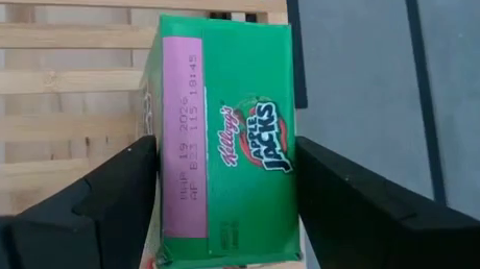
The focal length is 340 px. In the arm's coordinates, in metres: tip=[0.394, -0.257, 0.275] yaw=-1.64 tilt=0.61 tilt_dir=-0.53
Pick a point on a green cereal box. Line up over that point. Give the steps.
Green cereal box: pixel (217, 80)
Spot straight below the gripper: (225, 151)
Error right in the image ≈ -0.008 m
Error up in the image ≈ 0.019 m
Image right, in the arm's axes = (cos(yaw), sin(yaw)) = (cos(-1.64), sin(-1.64)) = (-0.069, -0.998)
Image up, in the arm's axes = (-sin(yaw), cos(yaw)) = (0.998, -0.069)
Move = error right · image right + error up · image up = -0.008 · (-0.069, -0.998) + 0.019 · (0.998, -0.069) = (0.020, 0.007) m
New position = tip + move = (0.394, -0.257) + (0.020, 0.007) = (0.414, -0.250) m
Distance to move = √(0.020² + 0.007²) = 0.021 m
Lined up before the move (within 0.02 m)? 0.021 ≥ 0.02, so no
